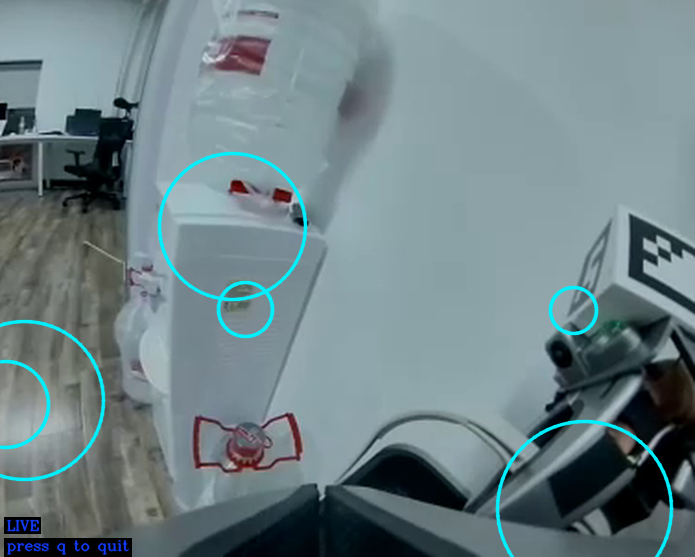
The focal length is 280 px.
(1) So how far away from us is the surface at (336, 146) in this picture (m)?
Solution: 0.549 m
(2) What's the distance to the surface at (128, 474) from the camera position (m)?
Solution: 0.581 m
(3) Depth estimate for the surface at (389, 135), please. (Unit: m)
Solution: 0.465 m
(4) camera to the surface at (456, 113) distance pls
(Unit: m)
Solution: 0.387 m
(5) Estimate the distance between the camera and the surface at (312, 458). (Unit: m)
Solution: 0.575 m
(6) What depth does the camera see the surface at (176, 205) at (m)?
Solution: 0.397 m
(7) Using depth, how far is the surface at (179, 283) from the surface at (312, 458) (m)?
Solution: 0.503 m
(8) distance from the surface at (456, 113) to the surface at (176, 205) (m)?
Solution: 0.433 m
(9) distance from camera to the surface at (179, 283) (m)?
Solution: 0.390 m
